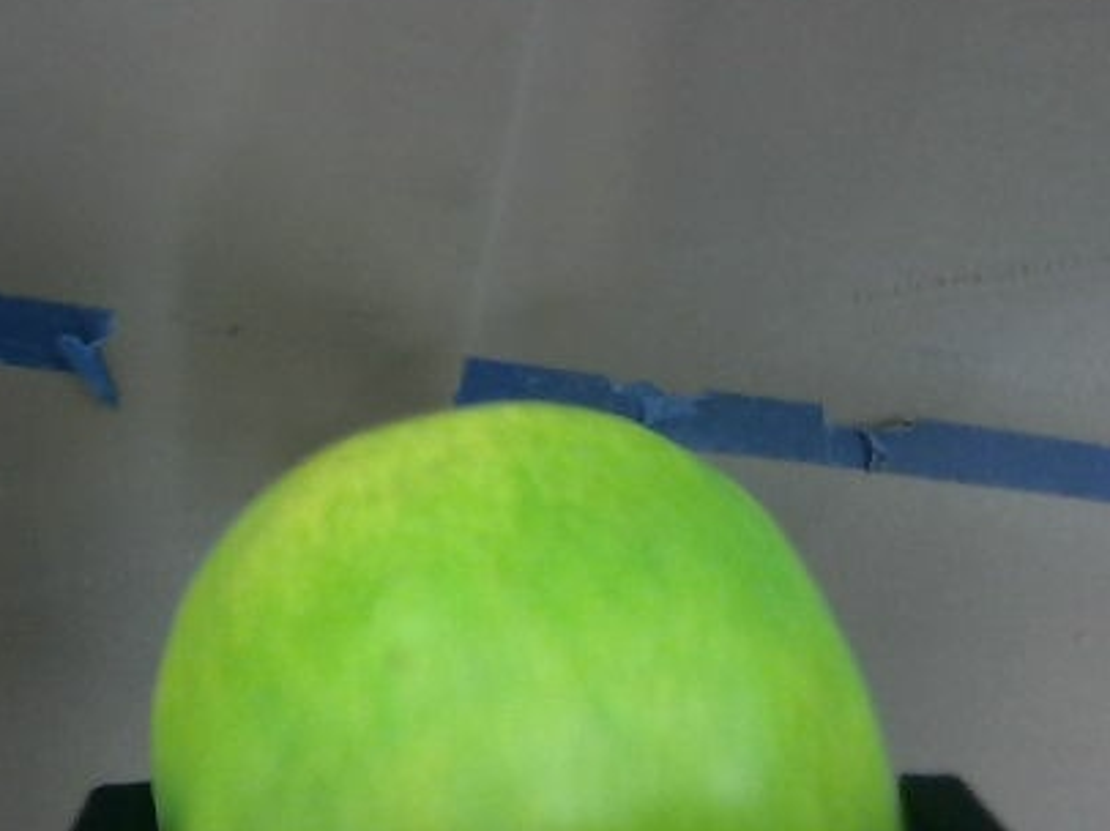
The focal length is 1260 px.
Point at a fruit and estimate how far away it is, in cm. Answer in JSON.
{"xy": [518, 736], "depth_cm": 13.4}
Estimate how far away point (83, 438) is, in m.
0.18
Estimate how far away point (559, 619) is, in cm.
14.1
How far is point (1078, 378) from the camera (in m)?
0.20
